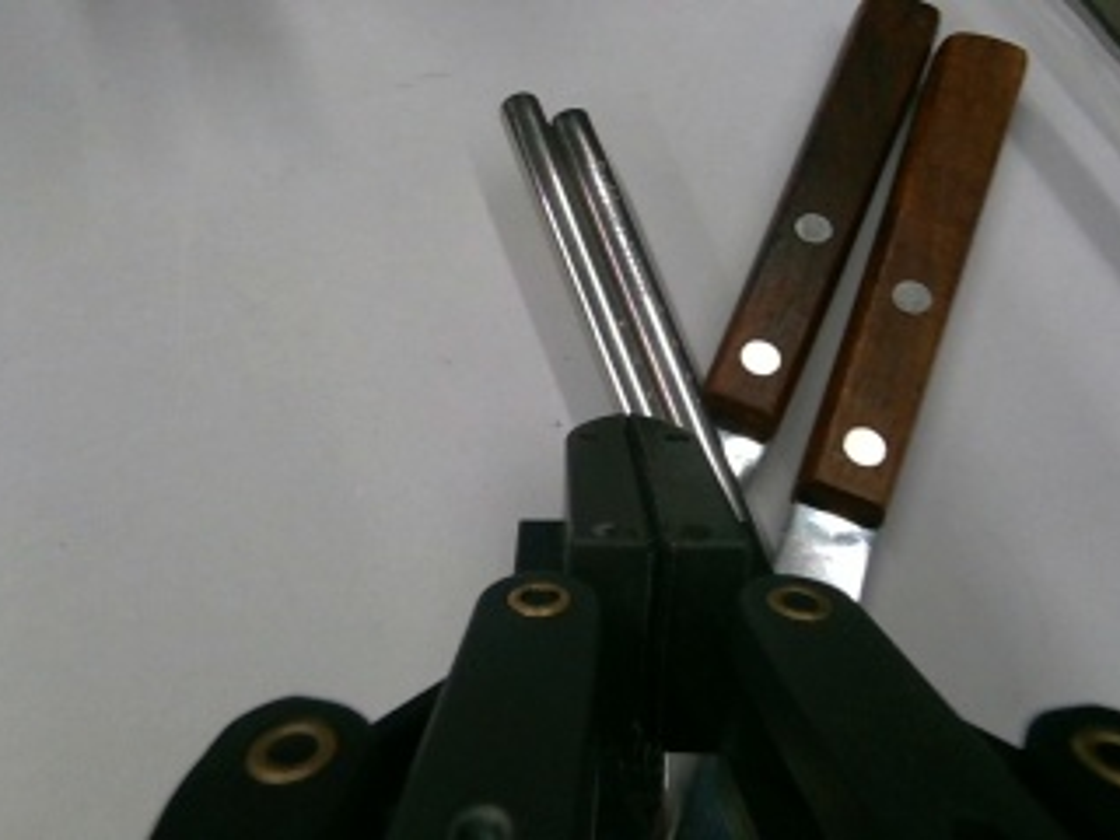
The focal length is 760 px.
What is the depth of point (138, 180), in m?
0.147
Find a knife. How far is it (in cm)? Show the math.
Pixel: (764, 351)
Edge pixels: (775, 217), (850, 247)
Apparent span = √((850 − 775)² + (247 − 217)²) = 81 px
True span ≈ 1.3 cm
Depth = focal length × true span / apparent span = 760 × 1.3 / 81 = 12.2 cm
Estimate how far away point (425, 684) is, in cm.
10.8
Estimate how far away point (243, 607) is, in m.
0.113
